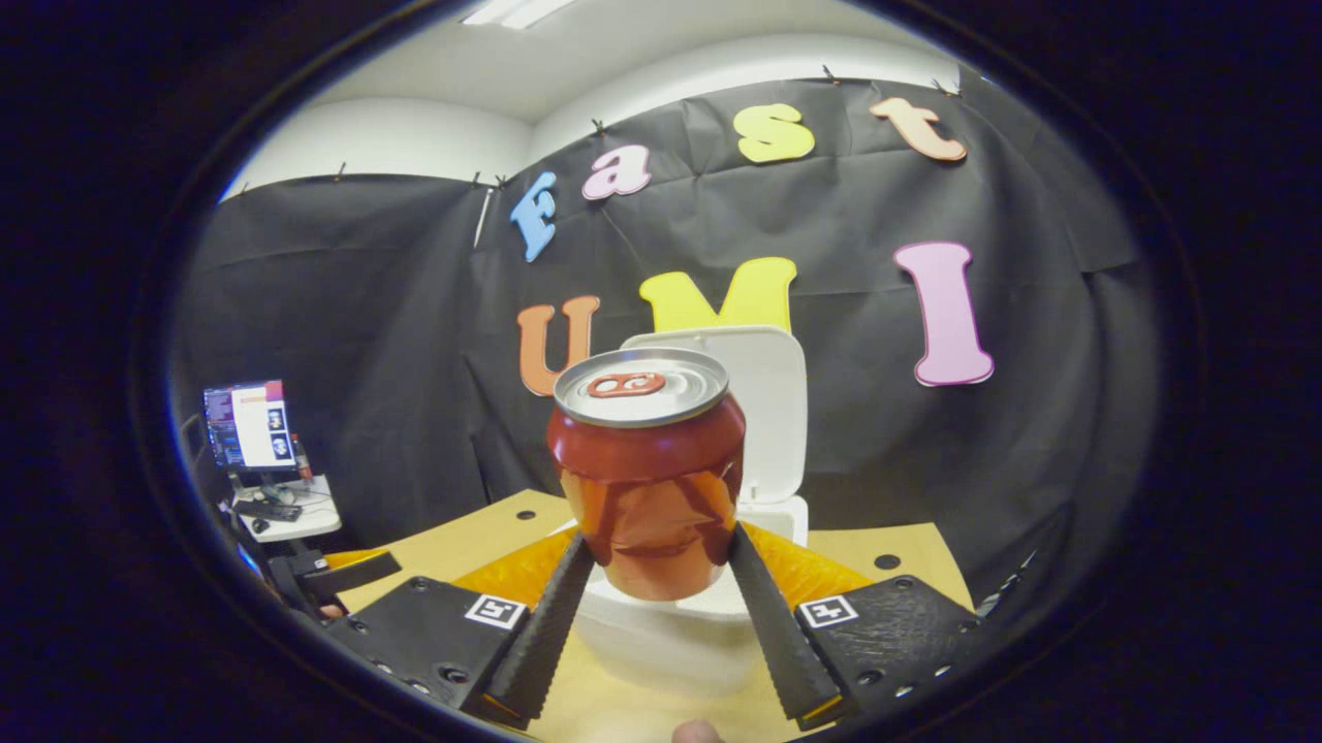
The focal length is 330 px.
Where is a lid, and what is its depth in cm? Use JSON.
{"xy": [635, 388], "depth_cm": 9.9}
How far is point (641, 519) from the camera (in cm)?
9.2
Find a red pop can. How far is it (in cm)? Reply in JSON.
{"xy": [644, 431], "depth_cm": 8.6}
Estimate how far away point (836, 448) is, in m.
0.547
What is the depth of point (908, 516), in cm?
49.6
